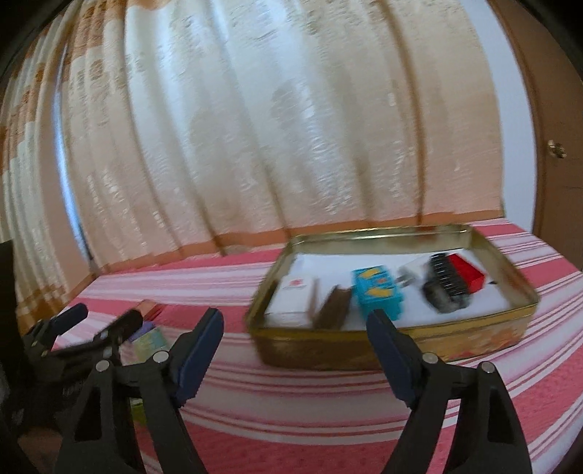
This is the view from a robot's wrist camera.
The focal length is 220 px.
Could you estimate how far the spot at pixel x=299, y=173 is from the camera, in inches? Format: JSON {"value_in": 15.0}
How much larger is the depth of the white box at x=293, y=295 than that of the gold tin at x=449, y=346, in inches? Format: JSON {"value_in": 3.9}
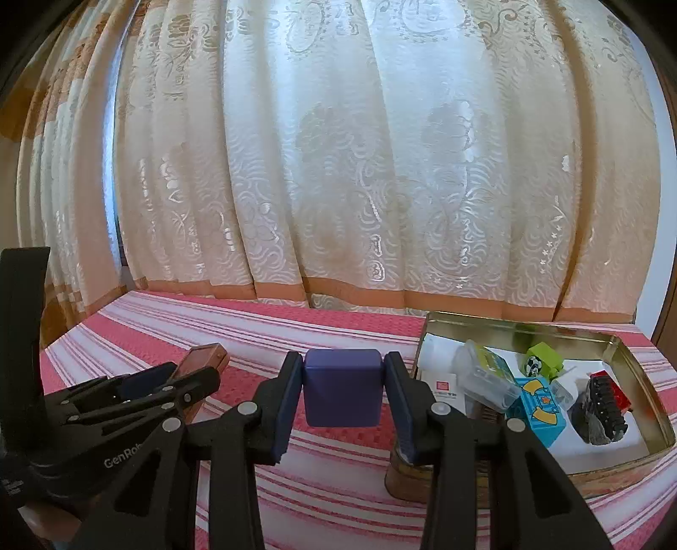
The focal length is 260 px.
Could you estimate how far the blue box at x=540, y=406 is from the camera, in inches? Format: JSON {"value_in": 6.0}
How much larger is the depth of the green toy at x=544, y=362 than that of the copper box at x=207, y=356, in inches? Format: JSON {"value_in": 1.2}
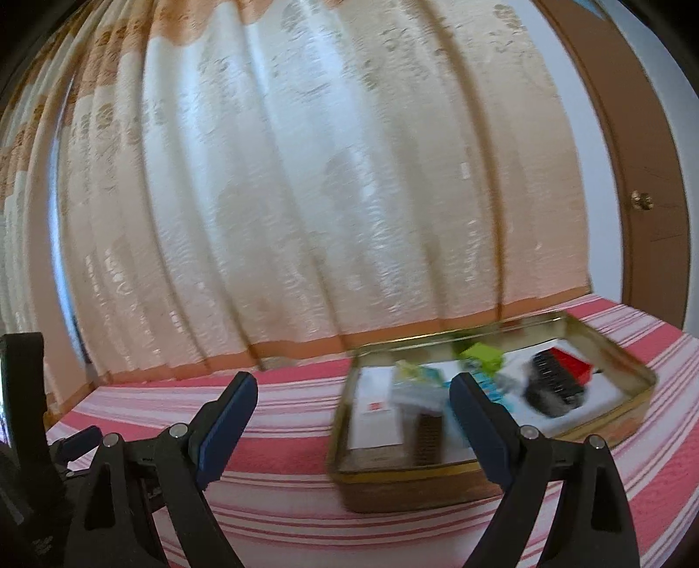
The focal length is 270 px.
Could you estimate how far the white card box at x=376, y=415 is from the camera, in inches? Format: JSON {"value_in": 8.6}
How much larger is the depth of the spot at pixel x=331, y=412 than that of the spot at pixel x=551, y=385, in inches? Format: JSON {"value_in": 4.5}
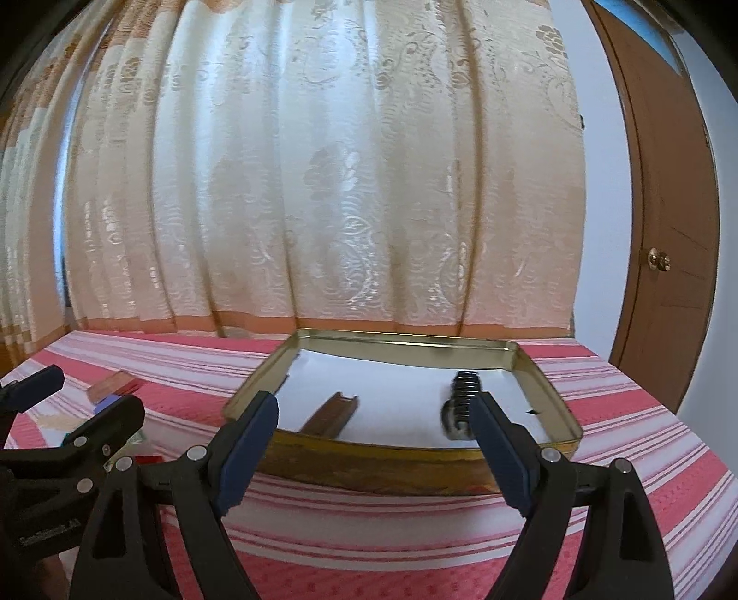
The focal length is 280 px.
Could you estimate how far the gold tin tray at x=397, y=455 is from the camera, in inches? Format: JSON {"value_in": 6.6}
